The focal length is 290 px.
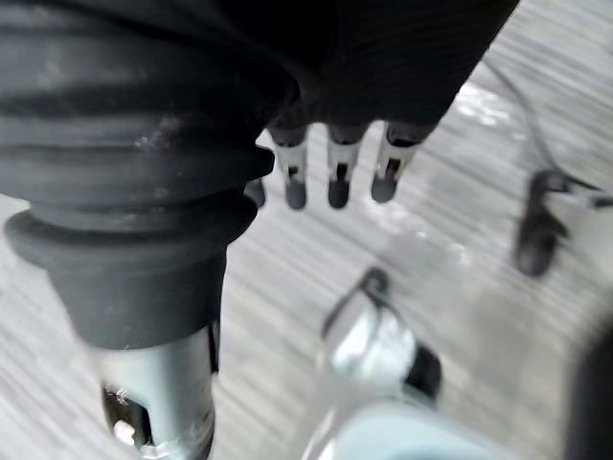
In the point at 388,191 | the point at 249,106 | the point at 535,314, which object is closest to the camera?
the point at 249,106

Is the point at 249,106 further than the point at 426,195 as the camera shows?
No

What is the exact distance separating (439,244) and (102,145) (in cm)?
58.9

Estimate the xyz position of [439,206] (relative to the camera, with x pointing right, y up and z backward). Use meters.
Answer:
(0.264, 0.066, -0.548)

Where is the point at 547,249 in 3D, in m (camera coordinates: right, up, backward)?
(0.448, -0.015, -0.520)

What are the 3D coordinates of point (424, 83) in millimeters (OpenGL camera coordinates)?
(38, 47, -87)

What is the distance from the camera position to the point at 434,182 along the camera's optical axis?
54.4 cm

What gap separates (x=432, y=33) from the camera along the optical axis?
0.067m

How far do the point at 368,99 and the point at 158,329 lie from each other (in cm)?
8.9

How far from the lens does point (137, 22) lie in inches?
1.55

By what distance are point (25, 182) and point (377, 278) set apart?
1.889 feet

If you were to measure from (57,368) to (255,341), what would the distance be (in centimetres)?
57.5

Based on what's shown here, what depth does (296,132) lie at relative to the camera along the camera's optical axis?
12.4cm

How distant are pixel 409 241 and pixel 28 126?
57.8cm

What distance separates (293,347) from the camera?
24.63 inches

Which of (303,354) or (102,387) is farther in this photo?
(303,354)

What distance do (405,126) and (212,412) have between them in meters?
0.126

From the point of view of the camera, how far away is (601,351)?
1.692 ft

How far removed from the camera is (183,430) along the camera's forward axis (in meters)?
0.075

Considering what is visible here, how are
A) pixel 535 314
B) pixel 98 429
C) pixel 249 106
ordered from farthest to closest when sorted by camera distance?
pixel 98 429 → pixel 535 314 → pixel 249 106

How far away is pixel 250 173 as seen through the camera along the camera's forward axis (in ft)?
0.218

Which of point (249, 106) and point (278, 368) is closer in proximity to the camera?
point (249, 106)

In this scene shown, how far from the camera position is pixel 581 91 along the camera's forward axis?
1.591 feet
